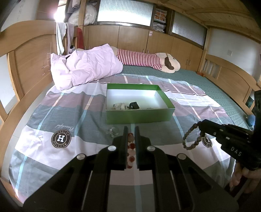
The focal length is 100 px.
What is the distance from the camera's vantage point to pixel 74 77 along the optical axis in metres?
0.507

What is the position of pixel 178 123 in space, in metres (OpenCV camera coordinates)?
(0.220, 0.090, 0.412)

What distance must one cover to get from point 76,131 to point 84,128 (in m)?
0.042

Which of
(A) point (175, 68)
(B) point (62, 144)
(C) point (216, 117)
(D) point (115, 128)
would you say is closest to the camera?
(B) point (62, 144)

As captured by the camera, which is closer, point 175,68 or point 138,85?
point 138,85

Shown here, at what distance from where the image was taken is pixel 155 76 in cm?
80.1

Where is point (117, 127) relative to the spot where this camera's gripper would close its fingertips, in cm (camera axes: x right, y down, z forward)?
(-4.6, 5.2, 23.1)

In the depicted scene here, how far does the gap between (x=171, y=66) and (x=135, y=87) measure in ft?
2.472

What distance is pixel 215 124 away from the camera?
0.132 m

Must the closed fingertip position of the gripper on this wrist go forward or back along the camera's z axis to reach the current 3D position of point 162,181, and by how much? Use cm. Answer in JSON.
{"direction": "back", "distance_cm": 8.5}

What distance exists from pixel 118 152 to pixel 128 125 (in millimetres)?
302

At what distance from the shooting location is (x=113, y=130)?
0.348 metres

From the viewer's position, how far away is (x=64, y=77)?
0.475m

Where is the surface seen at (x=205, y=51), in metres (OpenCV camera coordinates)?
(1.285, -0.898, 1.170)

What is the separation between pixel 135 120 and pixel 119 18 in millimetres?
1293

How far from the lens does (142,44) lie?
114.3cm

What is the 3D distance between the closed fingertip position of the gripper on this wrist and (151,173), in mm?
203

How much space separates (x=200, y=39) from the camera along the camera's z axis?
1.128 m

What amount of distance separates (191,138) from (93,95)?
514 mm

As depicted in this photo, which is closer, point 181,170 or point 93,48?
point 181,170

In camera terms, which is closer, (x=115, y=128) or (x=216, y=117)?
(x=115, y=128)

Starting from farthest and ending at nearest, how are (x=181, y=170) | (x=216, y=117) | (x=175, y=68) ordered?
(x=175, y=68), (x=216, y=117), (x=181, y=170)

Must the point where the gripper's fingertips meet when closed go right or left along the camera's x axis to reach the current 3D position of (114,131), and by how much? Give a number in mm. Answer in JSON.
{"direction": "left", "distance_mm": 58}

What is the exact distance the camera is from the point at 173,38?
1.105m

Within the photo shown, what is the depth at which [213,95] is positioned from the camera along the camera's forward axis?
2.511 feet

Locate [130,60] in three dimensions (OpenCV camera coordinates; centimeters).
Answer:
(-0.1, -46.7, 100.9)

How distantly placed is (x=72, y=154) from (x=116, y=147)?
0.255 meters
